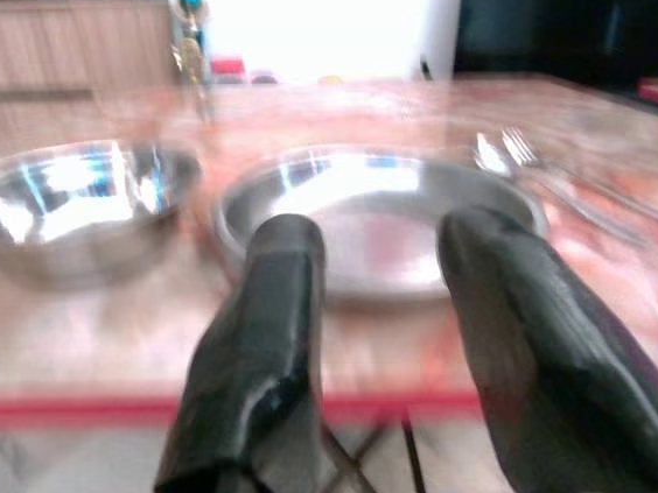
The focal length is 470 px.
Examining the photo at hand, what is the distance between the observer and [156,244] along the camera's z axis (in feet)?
0.881

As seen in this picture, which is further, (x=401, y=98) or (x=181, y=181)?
(x=401, y=98)

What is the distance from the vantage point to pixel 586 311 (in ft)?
0.213

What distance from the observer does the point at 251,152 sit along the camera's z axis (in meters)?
0.493

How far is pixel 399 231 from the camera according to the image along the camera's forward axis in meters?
0.307

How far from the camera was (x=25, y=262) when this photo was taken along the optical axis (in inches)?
9.21

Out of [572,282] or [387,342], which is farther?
[387,342]

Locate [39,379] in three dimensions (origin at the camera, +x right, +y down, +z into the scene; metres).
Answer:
(-0.125, 0.057, 0.200)

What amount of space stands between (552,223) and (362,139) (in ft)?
0.866

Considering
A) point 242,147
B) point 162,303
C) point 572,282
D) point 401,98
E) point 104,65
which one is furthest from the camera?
point 104,65

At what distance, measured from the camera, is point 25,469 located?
3.216 feet

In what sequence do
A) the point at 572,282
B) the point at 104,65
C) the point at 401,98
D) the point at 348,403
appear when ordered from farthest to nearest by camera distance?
1. the point at 104,65
2. the point at 401,98
3. the point at 348,403
4. the point at 572,282

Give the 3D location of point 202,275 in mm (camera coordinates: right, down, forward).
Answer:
(-73, 17, 269)

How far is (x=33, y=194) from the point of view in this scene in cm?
30.0

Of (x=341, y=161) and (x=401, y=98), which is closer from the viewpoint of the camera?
(x=341, y=161)

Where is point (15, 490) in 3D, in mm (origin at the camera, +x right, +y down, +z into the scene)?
(-633, 492, 936)

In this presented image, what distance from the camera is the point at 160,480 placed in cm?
6.2

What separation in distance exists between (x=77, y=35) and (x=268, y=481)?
3.476 ft

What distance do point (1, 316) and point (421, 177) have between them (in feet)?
0.892

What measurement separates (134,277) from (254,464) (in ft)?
0.755

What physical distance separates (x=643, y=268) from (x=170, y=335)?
0.265m

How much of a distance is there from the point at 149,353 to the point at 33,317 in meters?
0.076

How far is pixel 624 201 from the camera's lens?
0.356 meters
